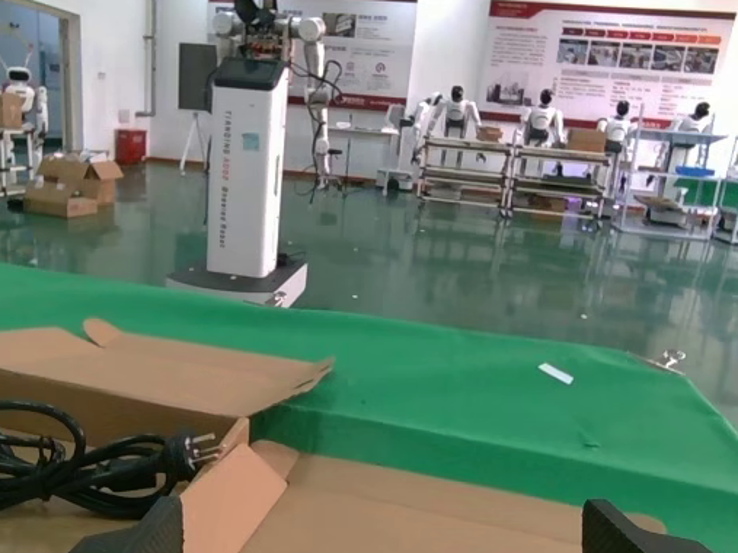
How far into the scene is the lid @ x=453, y=536, counting from the camera in cm? About 40cm.
I need to know if pixel x=582, y=223 is closer than 300cm to the camera. (Y/N) N.
whats closer to the camera pixel x=108, y=0 or pixel x=249, y=219 Pixel x=249, y=219.
